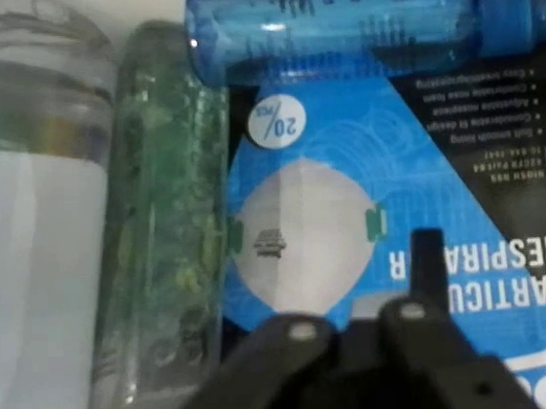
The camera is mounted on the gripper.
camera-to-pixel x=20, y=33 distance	9.3 inches.
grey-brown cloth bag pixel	Not in view.
